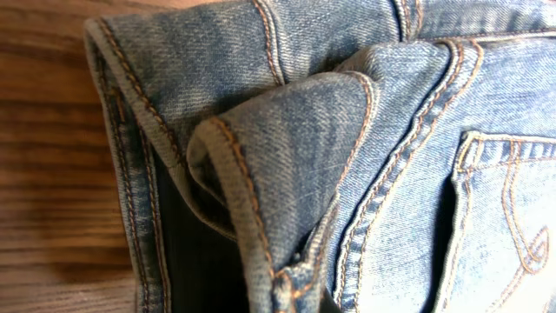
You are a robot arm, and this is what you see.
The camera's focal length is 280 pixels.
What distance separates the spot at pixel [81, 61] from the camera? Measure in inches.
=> 2.9 inches
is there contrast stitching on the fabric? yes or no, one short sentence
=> Yes, there's orange-tan stitching along the seams.
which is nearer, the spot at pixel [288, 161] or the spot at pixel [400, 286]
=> The spot at pixel [288, 161]
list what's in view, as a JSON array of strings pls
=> ["blue denim jeans", "brown wood-grain surface"]
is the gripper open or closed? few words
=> can't tell, gripper not clearly visible
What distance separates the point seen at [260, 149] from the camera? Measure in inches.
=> 2.6 inches
